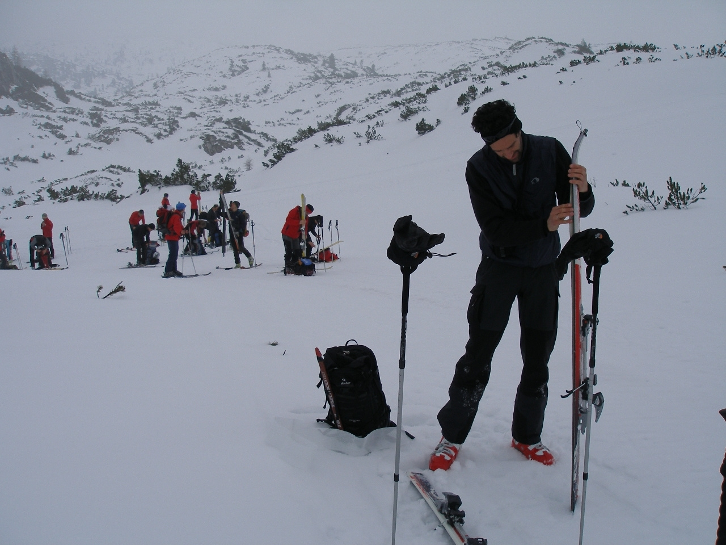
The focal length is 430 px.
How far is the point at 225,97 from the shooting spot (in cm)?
5988

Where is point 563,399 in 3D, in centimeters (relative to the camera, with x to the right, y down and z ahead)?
(161, 102, 341)

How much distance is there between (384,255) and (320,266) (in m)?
1.60

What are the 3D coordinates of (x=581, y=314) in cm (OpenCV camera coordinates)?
(114, 22, 221)

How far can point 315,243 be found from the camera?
1049cm

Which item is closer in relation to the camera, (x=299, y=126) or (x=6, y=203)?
(x=6, y=203)

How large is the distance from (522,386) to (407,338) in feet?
8.88

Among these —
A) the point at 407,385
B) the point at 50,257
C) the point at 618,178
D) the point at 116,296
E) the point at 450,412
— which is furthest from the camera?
the point at 50,257

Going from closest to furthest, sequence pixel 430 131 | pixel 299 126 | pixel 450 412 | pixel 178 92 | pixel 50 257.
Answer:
pixel 450 412 < pixel 50 257 < pixel 430 131 < pixel 299 126 < pixel 178 92

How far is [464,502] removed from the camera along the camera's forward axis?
2266 millimetres

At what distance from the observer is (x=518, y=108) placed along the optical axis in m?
19.9

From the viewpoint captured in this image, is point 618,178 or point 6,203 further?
point 6,203

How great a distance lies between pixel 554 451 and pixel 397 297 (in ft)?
14.2

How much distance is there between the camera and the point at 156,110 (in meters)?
50.8

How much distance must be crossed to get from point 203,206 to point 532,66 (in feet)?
69.0

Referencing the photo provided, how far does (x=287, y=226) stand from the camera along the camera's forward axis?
959cm

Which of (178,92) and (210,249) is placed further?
(178,92)

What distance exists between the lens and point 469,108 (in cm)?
2169

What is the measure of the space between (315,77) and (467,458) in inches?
2813

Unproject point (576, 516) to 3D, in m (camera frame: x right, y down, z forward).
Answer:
(1.08, 1.23, 2.15)

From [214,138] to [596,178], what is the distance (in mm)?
32838

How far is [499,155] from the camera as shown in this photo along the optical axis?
226 centimetres

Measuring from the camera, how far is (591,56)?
22.9 m
